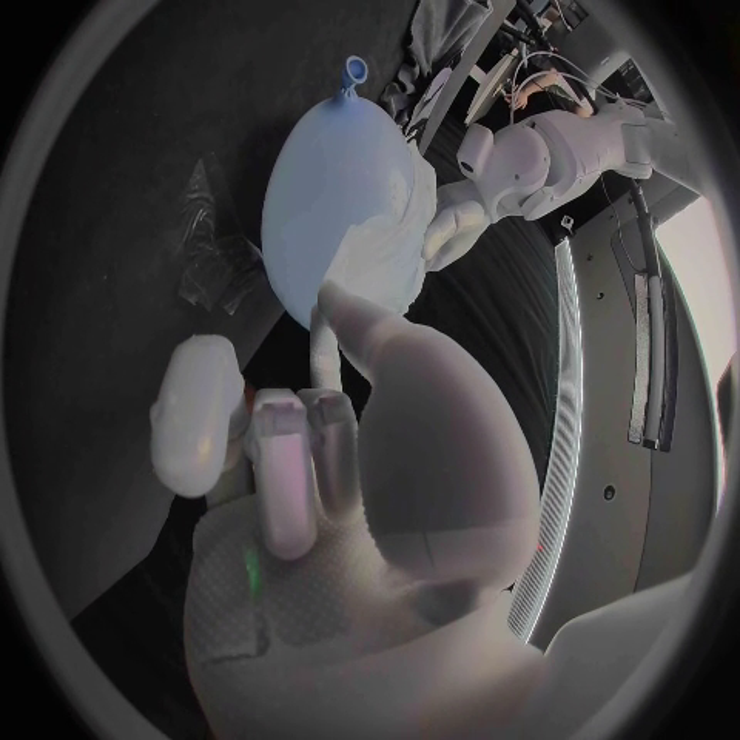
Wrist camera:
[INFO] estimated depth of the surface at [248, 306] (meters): 0.247
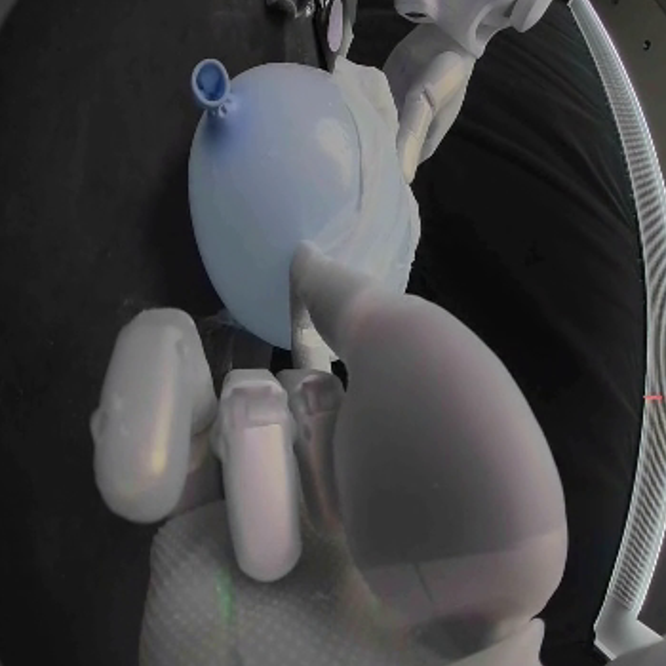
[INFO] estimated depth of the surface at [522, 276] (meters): 0.754
